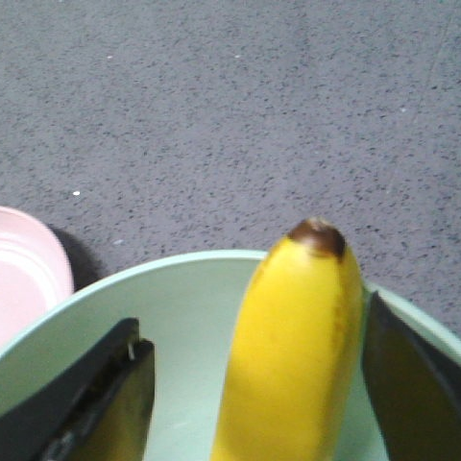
how far forward must the claw go to be level with the banana seen at column 294, row 352
Measure in centimetres. 1.1 cm.
How much lateral travel brings the tool tip in line with the plate seen at column 6, row 273? Measure in centimetres. 16.0 cm to the left.
Distance from the end of the fingers to the bowl seen at column 185, row 297, please. Measure in centimetres. 7.3 cm.
Would the gripper still be short of the plate seen at column 6, row 273 after advancing 9 cm in the direction it points? Yes.
The banana seen at column 294, row 352 sits on which side of the fingers, left or right? Right.
